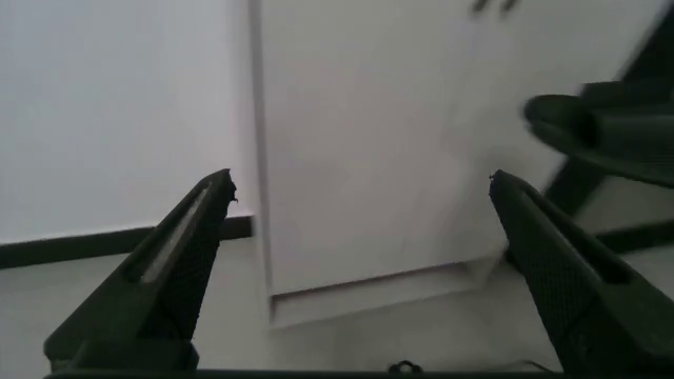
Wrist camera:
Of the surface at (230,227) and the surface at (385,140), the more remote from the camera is the surface at (230,227).
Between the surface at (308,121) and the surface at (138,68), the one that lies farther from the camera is the surface at (138,68).
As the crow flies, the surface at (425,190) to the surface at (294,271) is 22.5 cm.
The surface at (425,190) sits 47.5 cm from the camera.
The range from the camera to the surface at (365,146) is 39.1 cm.
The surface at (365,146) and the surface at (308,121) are 8.1 cm apart.
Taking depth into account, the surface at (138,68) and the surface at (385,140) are 36.6 cm apart.
